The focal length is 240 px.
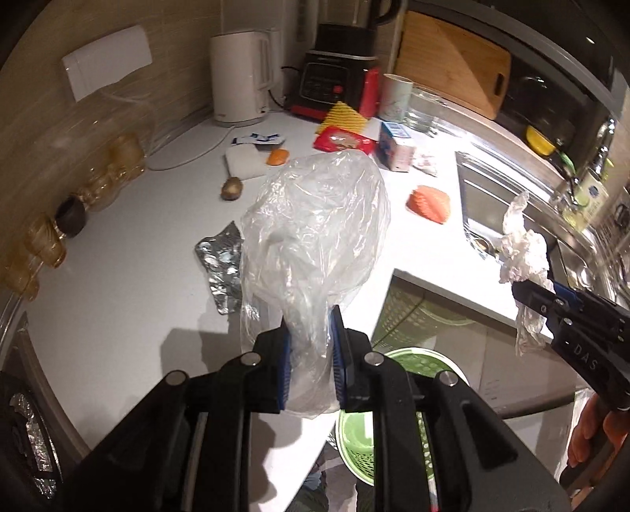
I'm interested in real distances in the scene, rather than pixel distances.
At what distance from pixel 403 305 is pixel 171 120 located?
675mm

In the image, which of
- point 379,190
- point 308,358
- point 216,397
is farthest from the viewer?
point 379,190

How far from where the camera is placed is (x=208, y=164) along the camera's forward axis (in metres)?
0.42

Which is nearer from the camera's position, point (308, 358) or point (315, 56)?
point (308, 358)

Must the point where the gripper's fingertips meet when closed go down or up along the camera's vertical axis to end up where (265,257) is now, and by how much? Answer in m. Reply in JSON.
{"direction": "up", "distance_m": 0.035}

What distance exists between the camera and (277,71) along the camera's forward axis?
0.41 meters

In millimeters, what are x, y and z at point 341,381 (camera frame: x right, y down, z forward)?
(10, 40, 70)

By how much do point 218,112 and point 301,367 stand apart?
2.028 feet

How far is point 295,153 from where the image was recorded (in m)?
0.45

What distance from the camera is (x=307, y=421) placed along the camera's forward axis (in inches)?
7.52

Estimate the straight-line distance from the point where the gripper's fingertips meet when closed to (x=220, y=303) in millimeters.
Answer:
163

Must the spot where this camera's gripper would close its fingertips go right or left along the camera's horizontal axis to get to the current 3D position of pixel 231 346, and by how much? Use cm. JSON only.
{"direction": "left", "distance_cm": 8.2}

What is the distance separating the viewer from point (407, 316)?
391mm

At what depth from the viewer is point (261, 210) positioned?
4.49 inches

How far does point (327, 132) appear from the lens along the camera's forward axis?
472 millimetres

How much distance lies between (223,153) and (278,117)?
216 mm

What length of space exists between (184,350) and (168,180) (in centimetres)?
32.7

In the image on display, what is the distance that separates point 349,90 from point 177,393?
0.60m

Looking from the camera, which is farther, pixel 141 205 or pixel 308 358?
pixel 141 205

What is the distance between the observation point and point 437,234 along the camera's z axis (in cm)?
34.1

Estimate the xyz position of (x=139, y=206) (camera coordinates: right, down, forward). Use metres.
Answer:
(-0.303, -0.090, 0.347)

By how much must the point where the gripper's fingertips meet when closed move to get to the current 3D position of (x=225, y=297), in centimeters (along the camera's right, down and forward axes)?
(-9.7, 1.1, 13.1)

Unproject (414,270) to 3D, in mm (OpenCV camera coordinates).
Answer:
(136, 18, 299)

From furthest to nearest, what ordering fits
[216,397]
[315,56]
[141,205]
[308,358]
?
[315,56] > [141,205] > [308,358] > [216,397]

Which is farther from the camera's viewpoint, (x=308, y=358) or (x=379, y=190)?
(x=379, y=190)

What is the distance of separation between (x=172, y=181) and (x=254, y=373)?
43.7cm

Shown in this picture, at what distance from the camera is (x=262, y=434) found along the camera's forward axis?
0.18 m
